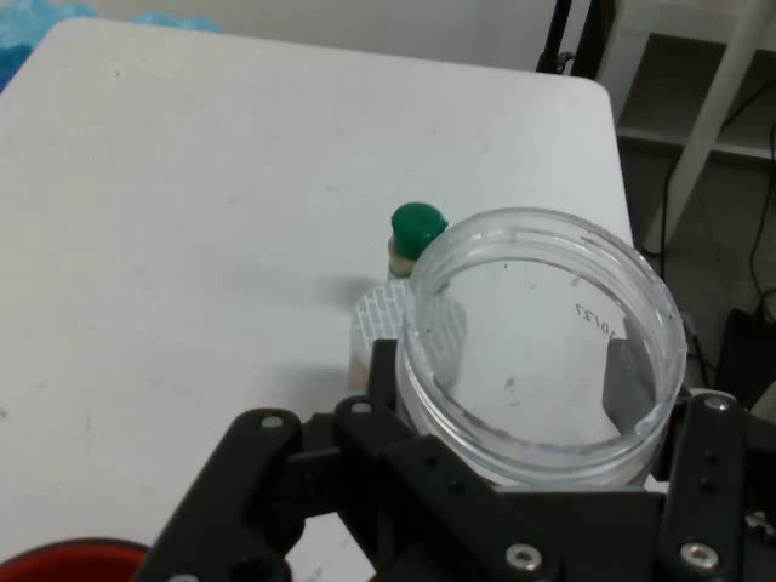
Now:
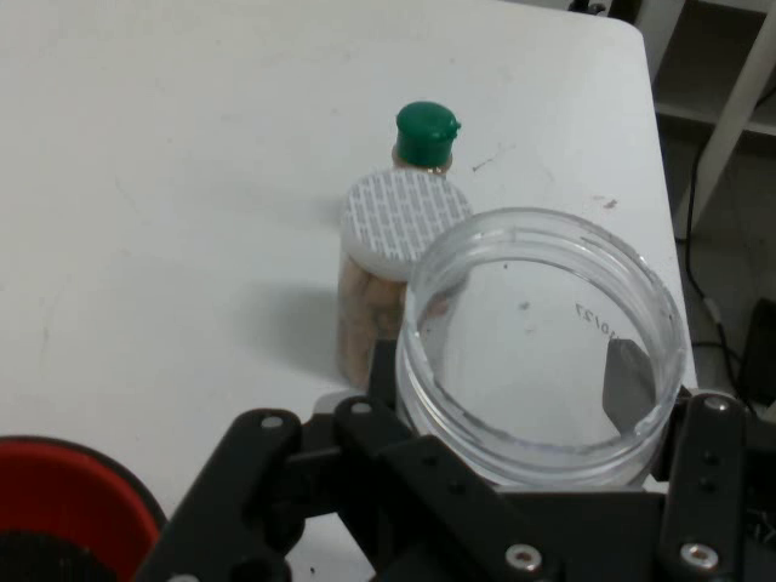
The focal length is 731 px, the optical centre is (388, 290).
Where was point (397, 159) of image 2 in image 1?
[392, 253]
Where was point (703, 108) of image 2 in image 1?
[672, 131]
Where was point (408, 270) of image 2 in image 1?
hidden
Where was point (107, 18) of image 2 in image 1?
[117, 107]
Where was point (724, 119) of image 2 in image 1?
[693, 138]
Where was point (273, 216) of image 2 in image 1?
[284, 298]
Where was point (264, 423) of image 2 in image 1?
on the gripper
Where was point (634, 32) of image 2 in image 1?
[600, 92]
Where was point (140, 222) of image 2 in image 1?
[166, 311]
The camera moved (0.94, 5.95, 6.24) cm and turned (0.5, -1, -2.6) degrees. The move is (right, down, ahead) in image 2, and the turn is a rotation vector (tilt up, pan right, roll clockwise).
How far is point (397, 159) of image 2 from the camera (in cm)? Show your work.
In image 1: (392, 253)
Lens distortion: small
With the camera's turn undone = (392, 253) rotated by (-0.5, 1, 2.6) degrees = (406, 260)
Parallax in y = 260 - 159 = 101 px
Pixels from centre = 260 - 290 = -30 px
Depth = (focal length * move down - pixels from centre * move ahead) / parallax = (731 * 5.95 - (-30) * 6.24) / 101 = (4349.45 - (-187.2)) / 101 = 4536.65 / 101 = 44.9 cm
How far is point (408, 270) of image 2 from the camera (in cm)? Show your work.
In image 1: hidden, so can't triangulate
Depth: about 34.1 cm
